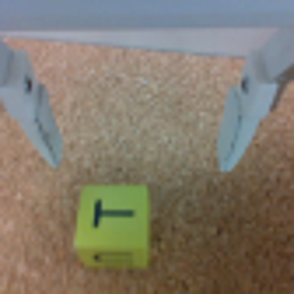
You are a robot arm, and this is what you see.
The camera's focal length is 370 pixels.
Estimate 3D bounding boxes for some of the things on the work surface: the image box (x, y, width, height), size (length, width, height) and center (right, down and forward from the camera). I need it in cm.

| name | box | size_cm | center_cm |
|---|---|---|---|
| yellow-green letter cube | [74, 186, 76, 84] | [3.6, 3.3, 3.5] | [-1.5, 4.5, 19.9] |

